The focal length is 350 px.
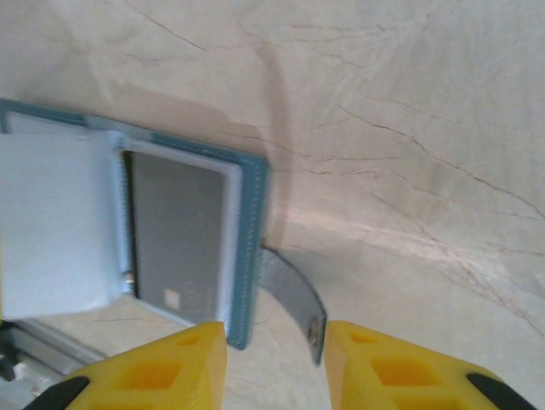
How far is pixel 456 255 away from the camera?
123mm

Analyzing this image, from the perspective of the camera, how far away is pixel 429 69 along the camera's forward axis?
10.8cm

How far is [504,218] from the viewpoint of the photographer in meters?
0.113

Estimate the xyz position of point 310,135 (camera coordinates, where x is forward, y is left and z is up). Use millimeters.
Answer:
(130, -14, 26)

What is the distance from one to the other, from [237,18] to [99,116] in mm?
88

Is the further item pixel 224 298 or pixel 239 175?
pixel 224 298

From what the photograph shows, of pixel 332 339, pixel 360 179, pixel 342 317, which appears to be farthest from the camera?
pixel 342 317

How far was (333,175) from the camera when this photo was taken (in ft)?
0.433

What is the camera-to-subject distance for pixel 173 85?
0.147 meters

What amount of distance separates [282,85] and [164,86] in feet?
0.180

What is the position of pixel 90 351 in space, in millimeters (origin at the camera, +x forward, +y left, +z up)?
(253, 136, -109)

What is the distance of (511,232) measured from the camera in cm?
11.4

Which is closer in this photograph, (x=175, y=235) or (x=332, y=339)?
(x=332, y=339)

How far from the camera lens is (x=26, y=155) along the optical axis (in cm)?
14.7

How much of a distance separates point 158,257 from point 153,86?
8.1 cm

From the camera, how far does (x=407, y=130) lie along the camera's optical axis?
116 mm

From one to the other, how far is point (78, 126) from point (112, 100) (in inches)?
0.88

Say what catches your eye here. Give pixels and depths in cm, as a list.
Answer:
- dark grey credit card (176, 220): 16.1 cm
